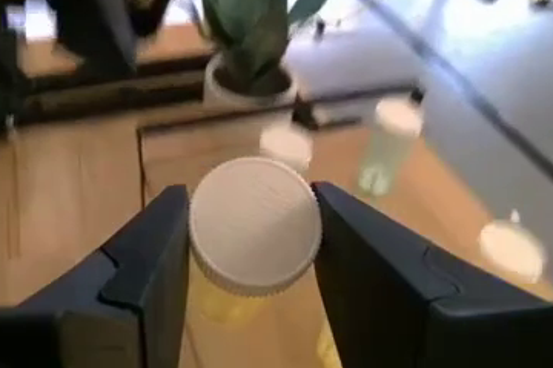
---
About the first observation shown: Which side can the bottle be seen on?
Right.

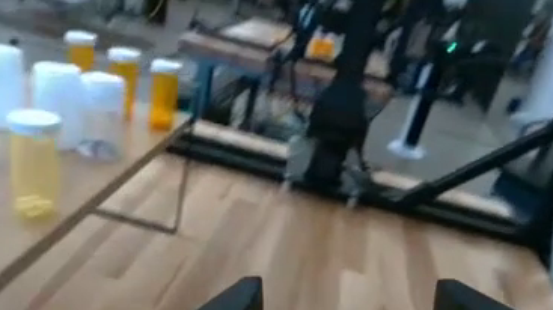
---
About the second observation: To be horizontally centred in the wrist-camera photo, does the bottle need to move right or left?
Right.

